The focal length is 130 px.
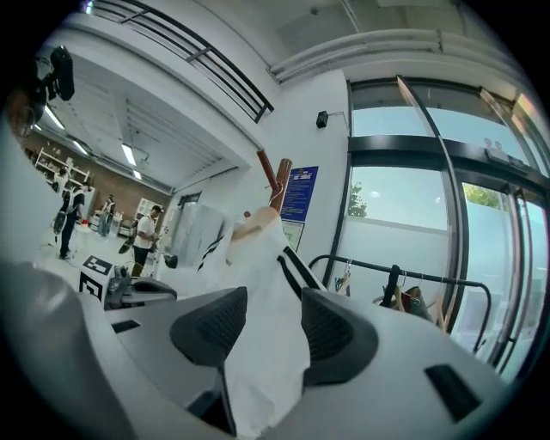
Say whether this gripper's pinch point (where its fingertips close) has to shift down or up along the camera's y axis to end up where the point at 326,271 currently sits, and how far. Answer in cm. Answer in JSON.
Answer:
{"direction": "down", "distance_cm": 30.8}

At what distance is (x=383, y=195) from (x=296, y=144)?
929 mm

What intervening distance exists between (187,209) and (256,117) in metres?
1.67

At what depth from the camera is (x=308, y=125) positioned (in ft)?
3.83

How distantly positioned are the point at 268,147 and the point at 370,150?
1124 millimetres

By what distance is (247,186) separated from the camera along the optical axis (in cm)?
142.6

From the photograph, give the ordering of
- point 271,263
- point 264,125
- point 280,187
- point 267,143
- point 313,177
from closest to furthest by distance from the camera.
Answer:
1. point 271,263
2. point 280,187
3. point 313,177
4. point 267,143
5. point 264,125

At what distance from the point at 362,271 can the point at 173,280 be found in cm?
159.7

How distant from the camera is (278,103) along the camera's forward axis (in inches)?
73.15

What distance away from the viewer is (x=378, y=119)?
1.04m

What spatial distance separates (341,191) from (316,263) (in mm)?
603

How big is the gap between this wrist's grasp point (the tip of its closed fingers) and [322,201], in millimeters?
814

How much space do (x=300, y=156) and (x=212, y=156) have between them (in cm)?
171.5

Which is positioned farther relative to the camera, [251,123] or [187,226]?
[251,123]

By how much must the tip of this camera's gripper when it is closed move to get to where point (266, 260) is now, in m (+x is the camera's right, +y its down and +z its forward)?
(-0.006, 0.011, 0.108)

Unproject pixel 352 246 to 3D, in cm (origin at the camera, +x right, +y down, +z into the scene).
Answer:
(61.9, 18.4, 93.3)

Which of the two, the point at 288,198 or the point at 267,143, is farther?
the point at 267,143

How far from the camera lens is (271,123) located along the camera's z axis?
1698mm

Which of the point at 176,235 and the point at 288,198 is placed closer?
the point at 288,198

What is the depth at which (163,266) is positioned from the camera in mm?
963

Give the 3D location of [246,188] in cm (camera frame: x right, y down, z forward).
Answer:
(-32.3, -39.1, 143.5)

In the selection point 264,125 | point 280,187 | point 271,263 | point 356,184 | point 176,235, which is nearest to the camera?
point 271,263

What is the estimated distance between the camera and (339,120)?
0.95 meters

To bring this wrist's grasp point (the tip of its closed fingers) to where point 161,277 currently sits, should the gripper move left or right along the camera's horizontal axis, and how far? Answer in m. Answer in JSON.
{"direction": "left", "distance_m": 1.014}

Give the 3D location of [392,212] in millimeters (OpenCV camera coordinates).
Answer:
(945, -83, 833)

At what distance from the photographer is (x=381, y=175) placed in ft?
3.14

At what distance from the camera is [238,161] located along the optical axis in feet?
4.95
